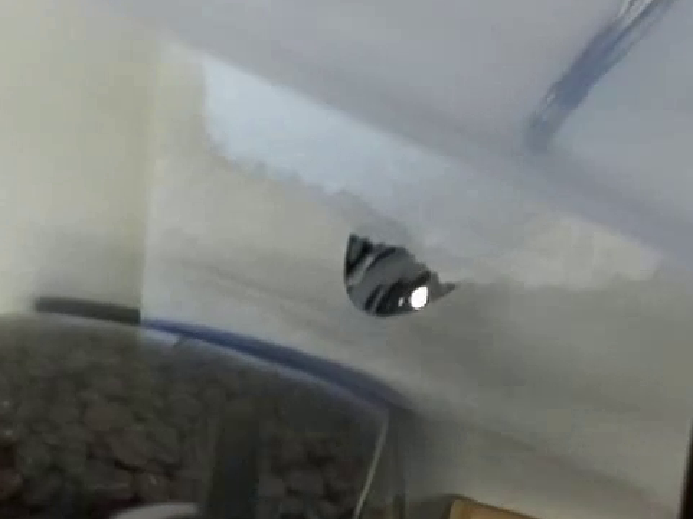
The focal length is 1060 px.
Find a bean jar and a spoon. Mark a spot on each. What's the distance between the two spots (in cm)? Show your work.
Bean jar: pixel (113, 454), depth ≈ 27.4 cm
Spoon: pixel (385, 277), depth ≈ 28.1 cm
Difference across the image ≈ 8.5 cm
Depth difference = 28.1 - 27.4 = 0.7 cm
Total distance = √(difference across the image² + depth difference²) = √(8.5² + 0.7²) = 8.5 cm
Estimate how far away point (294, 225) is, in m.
0.290
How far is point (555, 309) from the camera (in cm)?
28.7
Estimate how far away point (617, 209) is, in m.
0.255
